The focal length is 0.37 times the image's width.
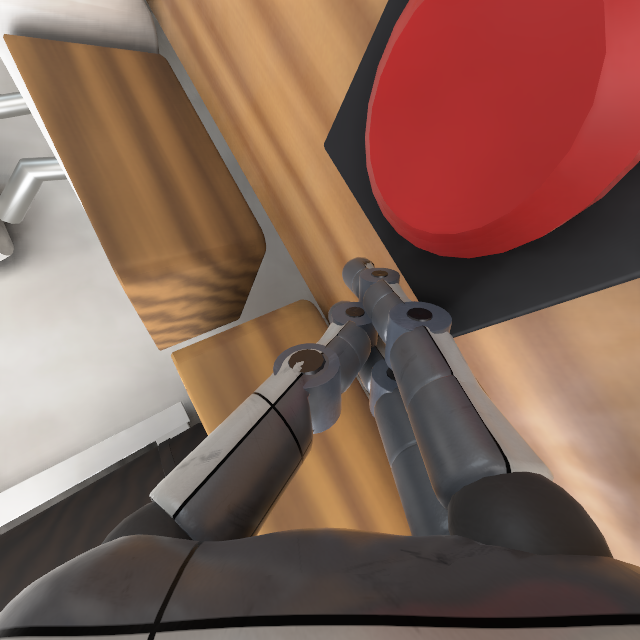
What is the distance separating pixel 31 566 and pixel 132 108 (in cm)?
59.4

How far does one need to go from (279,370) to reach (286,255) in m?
1.26

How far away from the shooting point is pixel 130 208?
0.23 metres

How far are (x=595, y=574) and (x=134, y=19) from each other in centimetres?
49.6

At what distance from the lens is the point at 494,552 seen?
31 millimetres

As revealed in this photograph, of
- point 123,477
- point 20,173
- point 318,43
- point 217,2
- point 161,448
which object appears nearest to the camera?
point 318,43

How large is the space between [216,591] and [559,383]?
15.3 cm

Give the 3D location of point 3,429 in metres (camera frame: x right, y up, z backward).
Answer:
(-0.874, -0.302, -0.717)

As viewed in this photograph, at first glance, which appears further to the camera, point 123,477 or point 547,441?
point 123,477

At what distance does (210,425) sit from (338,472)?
10.6 cm

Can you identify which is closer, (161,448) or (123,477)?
(123,477)

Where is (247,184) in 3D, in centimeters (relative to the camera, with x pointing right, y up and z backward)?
(-37.2, 69.6, -133.4)

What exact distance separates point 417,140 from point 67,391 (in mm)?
1116

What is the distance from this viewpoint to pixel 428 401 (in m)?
0.05

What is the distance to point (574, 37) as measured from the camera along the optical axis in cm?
3.6

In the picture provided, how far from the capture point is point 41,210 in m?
0.93

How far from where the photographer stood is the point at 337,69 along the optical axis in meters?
0.15

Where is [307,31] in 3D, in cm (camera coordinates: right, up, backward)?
(-0.7, 17.1, -15.4)

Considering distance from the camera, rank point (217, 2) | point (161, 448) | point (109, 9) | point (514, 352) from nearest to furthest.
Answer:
point (514, 352)
point (217, 2)
point (109, 9)
point (161, 448)

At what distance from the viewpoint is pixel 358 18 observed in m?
0.13

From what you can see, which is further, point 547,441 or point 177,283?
point 177,283

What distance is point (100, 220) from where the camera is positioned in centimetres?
21.7

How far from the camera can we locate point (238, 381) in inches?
7.84
